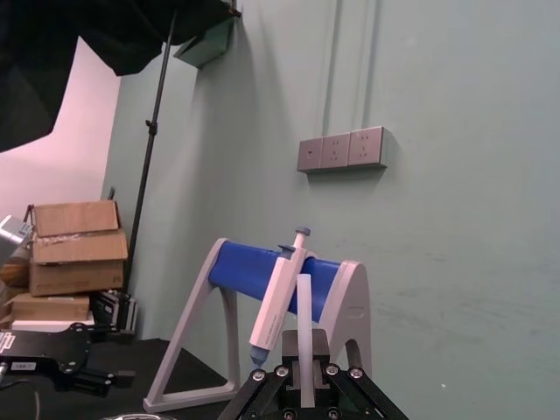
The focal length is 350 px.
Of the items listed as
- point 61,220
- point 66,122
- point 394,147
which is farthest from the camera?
point 66,122

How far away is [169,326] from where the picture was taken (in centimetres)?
145.4

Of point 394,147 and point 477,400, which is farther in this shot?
point 394,147

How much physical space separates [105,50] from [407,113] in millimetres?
1018

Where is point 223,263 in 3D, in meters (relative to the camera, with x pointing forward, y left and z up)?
(0.547, 0.095, -0.077)

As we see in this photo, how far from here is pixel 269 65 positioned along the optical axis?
1.208 m

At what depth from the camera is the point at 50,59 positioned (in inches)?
45.79

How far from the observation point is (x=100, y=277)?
5.708ft

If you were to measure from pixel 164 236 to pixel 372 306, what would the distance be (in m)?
1.137

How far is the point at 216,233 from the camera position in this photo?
1287 millimetres

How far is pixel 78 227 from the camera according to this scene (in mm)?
1683

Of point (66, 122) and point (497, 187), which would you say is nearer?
point (497, 187)

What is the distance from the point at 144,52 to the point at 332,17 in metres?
0.666

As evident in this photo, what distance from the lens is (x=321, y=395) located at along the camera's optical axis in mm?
140

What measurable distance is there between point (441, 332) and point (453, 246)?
6.59 inches

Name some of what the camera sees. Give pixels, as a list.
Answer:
- rod [304,336]

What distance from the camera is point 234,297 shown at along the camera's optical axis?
598mm

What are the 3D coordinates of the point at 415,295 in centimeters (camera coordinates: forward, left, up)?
(70.8, -27.2, -16.5)
